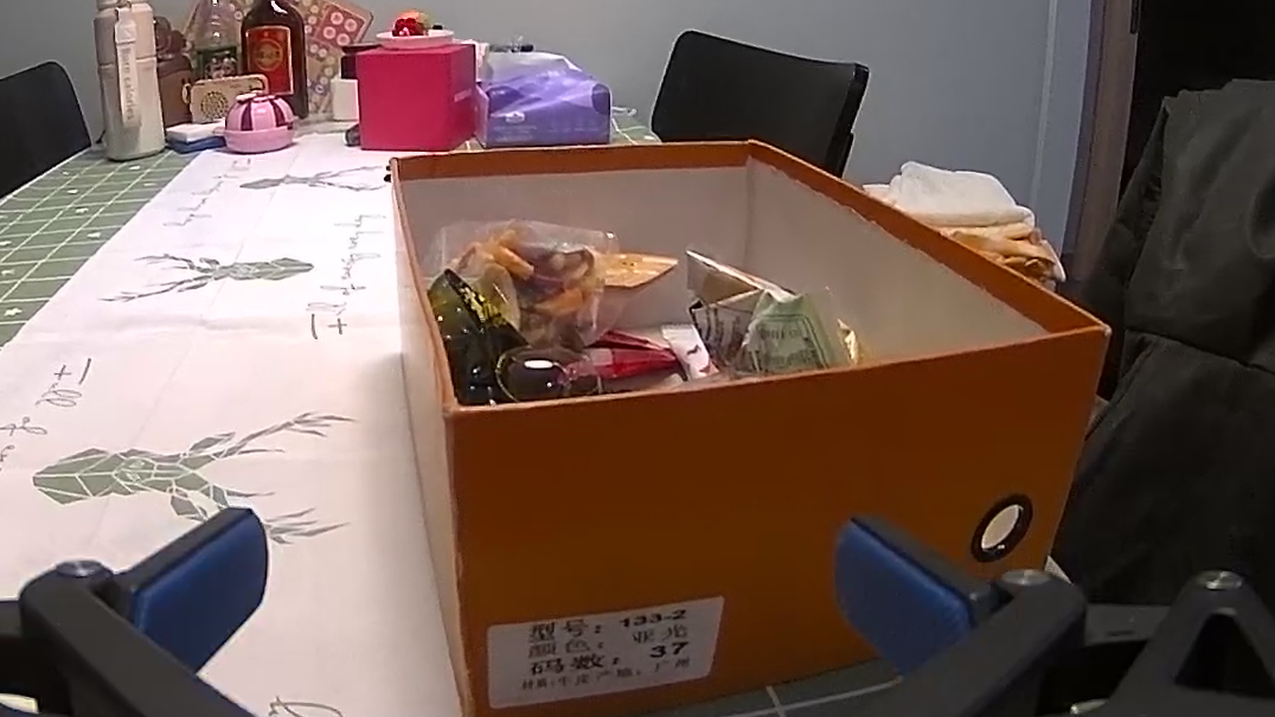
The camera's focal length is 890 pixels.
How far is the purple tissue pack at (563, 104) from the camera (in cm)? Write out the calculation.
Real size ≈ 14.7 cm
Endpoints: (484, 106), (611, 103)
Size in the image = √((611 - 484)² + (106 - 103)²) = 127 px
Depth = focal length · real size / size in the image = 890 · 14.7 / 127 = 103.0 cm
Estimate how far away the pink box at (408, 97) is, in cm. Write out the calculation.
Real size ≈ 14.0 cm
Endpoints: (360, 98), (477, 96)
Size in the image = √((477 - 360)² + (98 - 96)²) = 117 px
Depth = focal length · real size / size in the image = 890 · 14.0 / 117 = 106.5 cm
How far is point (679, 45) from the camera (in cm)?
114.4
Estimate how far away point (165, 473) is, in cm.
37.8
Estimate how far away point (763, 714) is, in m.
0.253
